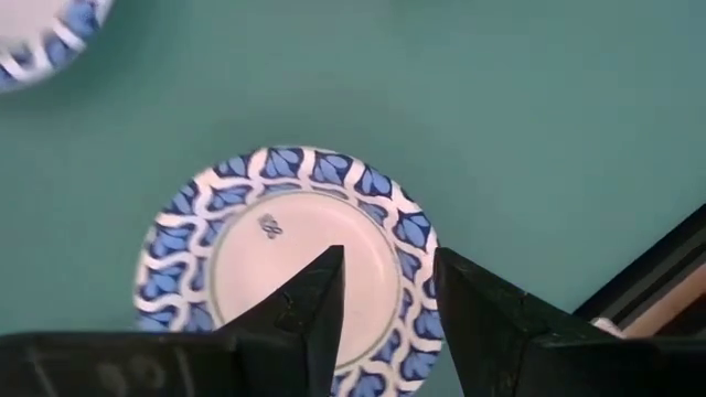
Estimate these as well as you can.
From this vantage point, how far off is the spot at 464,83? 22.9 centimetres
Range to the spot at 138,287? 20.5 centimetres
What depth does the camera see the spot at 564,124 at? 23.1 centimetres
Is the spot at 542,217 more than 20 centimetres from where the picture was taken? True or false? true
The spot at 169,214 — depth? 20.0 centimetres
